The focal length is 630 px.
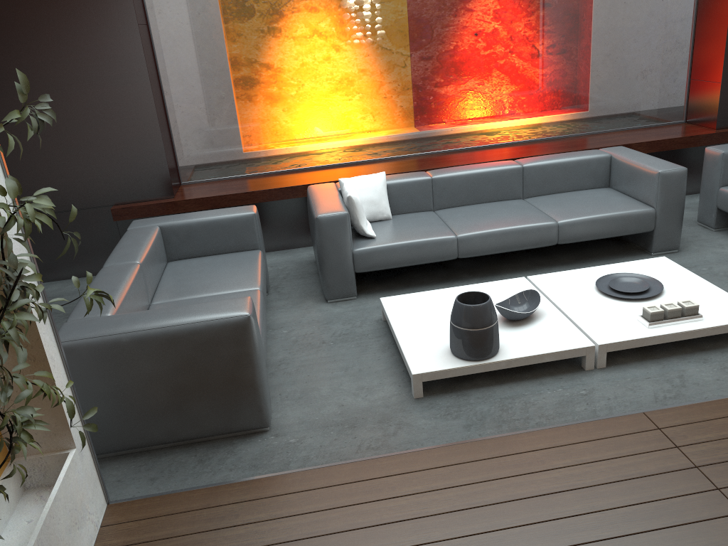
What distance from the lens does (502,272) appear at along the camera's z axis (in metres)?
4.77

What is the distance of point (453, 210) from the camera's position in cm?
502

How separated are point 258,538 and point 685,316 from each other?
256 cm

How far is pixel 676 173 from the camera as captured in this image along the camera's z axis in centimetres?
456

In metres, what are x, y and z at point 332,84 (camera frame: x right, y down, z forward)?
(-0.29, -1.70, 5.69)

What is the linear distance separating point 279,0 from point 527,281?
10.5 ft

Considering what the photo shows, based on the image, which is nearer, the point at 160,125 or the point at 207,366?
the point at 207,366

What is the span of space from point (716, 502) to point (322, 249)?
275 cm

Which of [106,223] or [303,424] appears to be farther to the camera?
[106,223]

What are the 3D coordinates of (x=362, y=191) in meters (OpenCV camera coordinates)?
(-0.01, -0.62, 4.84)

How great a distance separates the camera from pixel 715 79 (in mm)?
5796

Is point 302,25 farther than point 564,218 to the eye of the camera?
Yes

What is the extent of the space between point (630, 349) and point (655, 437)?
2.71 feet

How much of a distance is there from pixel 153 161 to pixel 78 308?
7.84 ft

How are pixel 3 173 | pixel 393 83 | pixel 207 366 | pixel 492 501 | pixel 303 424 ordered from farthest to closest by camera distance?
1. pixel 393 83
2. pixel 303 424
3. pixel 207 366
4. pixel 492 501
5. pixel 3 173

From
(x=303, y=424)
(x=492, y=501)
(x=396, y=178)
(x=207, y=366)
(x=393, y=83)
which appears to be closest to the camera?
(x=492, y=501)

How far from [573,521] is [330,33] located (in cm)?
450

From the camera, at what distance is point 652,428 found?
2899 millimetres

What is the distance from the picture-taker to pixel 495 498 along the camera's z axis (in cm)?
258

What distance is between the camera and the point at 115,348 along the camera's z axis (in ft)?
9.40

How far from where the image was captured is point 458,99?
19.4 feet

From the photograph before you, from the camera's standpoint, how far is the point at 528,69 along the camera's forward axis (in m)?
5.90

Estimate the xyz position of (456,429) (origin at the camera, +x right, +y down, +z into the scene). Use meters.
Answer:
(0.44, 0.76, 3.04)
